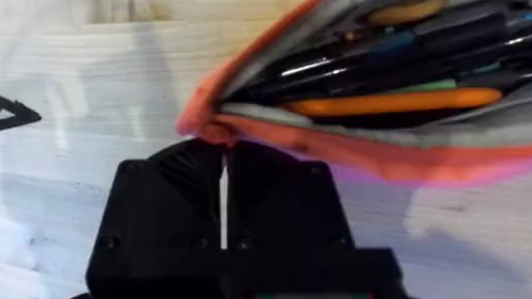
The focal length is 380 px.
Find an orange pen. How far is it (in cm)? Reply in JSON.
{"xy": [395, 101], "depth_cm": 19.9}
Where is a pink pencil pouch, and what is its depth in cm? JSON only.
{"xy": [380, 151], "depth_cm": 18.0}
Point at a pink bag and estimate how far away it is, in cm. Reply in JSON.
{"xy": [462, 170], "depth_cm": 18.0}
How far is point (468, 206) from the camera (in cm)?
23.1
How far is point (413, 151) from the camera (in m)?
0.19
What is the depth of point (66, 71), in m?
0.32
